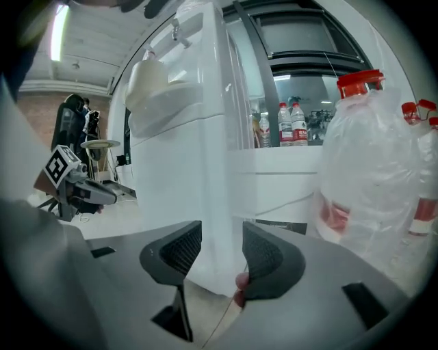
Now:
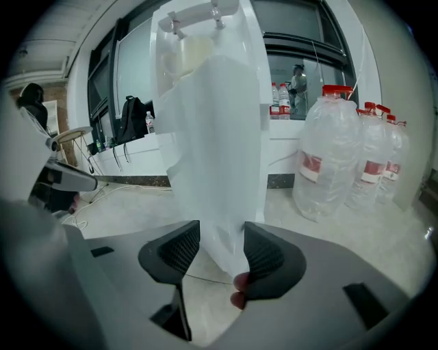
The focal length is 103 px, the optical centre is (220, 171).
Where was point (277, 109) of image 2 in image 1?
[290, 134]
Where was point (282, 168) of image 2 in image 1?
[295, 215]
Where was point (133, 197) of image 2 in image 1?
[134, 212]
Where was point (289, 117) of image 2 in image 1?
[306, 143]
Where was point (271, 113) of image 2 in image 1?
[282, 140]
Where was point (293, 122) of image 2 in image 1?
[309, 149]
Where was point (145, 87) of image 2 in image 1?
hidden
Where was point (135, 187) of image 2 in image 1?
hidden
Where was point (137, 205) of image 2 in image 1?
[133, 221]
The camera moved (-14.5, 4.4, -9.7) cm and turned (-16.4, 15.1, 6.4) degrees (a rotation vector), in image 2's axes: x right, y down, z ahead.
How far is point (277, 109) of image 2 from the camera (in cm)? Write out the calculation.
In image 1: (290, 134)
Lens distortion: too large to triangulate
Depth by eye ≈ 49.1 cm
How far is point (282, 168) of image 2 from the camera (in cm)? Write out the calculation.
In image 1: (295, 215)
Lens distortion: too large to triangulate
Depth by eye ≈ 50.6 cm
